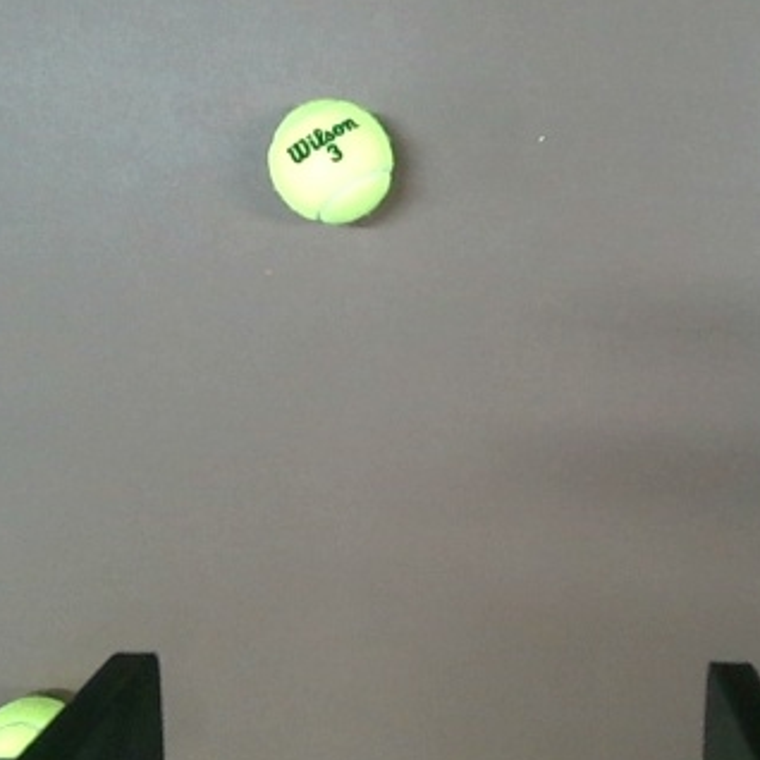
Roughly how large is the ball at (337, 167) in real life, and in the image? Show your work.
True size ≈ 6.7 cm
Opposite edges: (286, 117), (376, 206)
Size in the image = √((376 − 286)² + (206 − 117)²) = 127 px
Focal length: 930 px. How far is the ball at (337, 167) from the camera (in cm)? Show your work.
Distance from the camera = focal length × true size / size in the image = 930 × 6.7 / 127 = 49.1 cm
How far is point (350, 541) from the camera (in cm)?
60.0
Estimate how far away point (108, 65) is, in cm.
54.3
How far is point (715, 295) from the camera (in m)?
0.58
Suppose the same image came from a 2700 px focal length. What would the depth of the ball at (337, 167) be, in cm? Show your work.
Distance from the camera = focal length × true size / size in the image = 2700 × 6.7 / 127 = 142.4 cm
